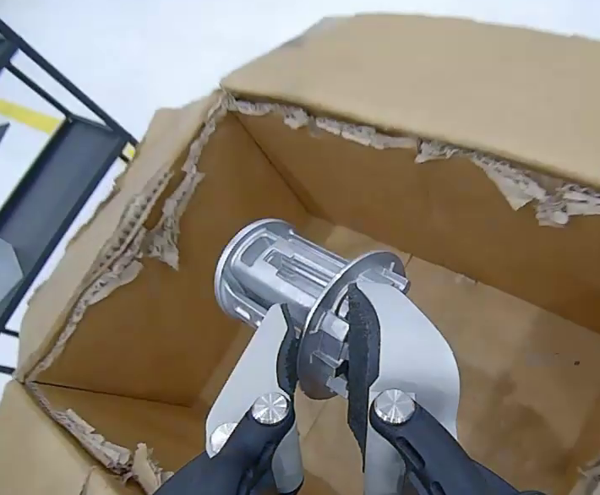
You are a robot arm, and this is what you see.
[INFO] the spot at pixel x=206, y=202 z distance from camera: 0.319 m.
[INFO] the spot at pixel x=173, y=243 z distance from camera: 0.311 m.
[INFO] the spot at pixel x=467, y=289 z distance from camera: 0.317 m.
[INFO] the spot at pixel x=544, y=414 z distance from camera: 0.252 m.
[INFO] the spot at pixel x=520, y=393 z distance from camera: 0.265 m.
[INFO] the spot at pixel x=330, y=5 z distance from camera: 1.753 m.
